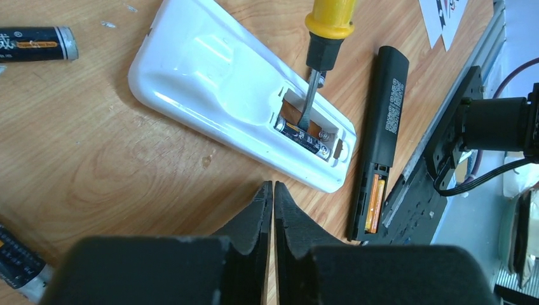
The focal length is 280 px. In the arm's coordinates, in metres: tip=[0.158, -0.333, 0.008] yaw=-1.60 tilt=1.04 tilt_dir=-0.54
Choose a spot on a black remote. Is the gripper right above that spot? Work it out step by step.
Black remote: pixel (384, 127)
Going straight down, the gripper lands at: (266, 186)
Error right in the image ≈ 0.104 m
Error up in the image ≈ 0.037 m
Image right, in the arm's axes = (cos(yaw), sin(yaw)) = (cos(-1.60), sin(-1.60)) = (-0.029, -1.000)
Image up, in the arm's axes = (-sin(yaw), cos(yaw)) = (1.000, -0.029)
Move = error right × image right + error up × image up = 0.104 × (-0.029, -1.000) + 0.037 × (1.000, -0.029) = (0.034, -0.105) m
New position = tip + move = (0.158, -0.333) + (0.034, -0.105) = (0.192, -0.438) m
Distance to move = √(0.034² + (-0.105)²) = 0.110 m
Lined up (within 0.02 m)? 0.110 ≥ 0.02, so no
